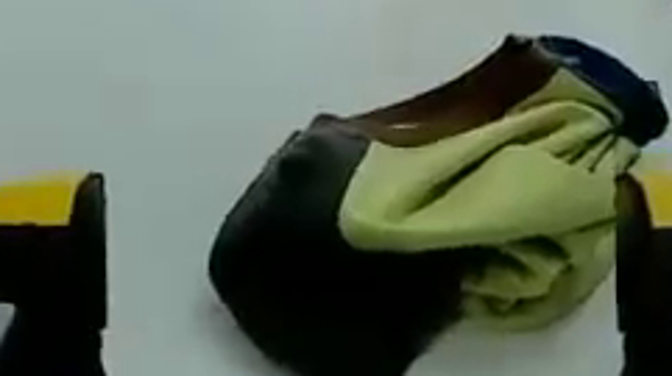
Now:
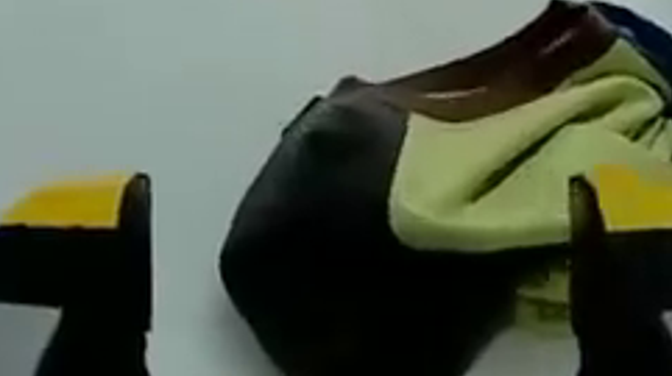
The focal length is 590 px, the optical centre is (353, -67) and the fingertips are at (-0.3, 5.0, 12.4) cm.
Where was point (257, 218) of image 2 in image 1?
[237, 229]
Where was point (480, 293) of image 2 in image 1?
[426, 288]
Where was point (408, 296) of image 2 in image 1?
[362, 291]
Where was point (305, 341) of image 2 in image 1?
[279, 331]
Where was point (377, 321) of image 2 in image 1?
[335, 310]
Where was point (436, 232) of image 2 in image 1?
[380, 236]
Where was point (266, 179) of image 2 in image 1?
[248, 197]
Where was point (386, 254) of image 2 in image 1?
[341, 256]
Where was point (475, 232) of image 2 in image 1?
[413, 235]
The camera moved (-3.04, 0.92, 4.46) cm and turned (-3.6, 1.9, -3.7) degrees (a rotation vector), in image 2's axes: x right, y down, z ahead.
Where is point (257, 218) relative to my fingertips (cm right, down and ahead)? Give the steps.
Match in image 1: (237, 229)
Lens distortion: too large to triangulate
Depth by eye ≈ 17.6 cm
Right of the camera ≈ -3.1 cm
Down from the camera ≈ 9.4 cm
From the fingertips = (right, down, depth) - fingertips = (-3.1, 9.4, 17.6) - (-0.3, 5.0, 12.4) = (-2.8, 4.4, 5.2) cm
If I closed now, would that point be between the fingertips? no
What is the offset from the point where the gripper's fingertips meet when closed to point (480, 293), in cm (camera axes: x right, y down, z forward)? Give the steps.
Match in image 1: (426, 288)
Lens distortion: too large to triangulate
Depth by eye ≈ 17.1 cm
Right of the camera ≈ 4.4 cm
Down from the camera ≈ 12.4 cm
From the fingertips = (right, down, depth) - fingertips = (4.4, 12.4, 17.1) - (-0.3, 5.0, 12.4) = (4.7, 7.4, 4.7) cm
If I closed now, would that point be between the fingertips? no
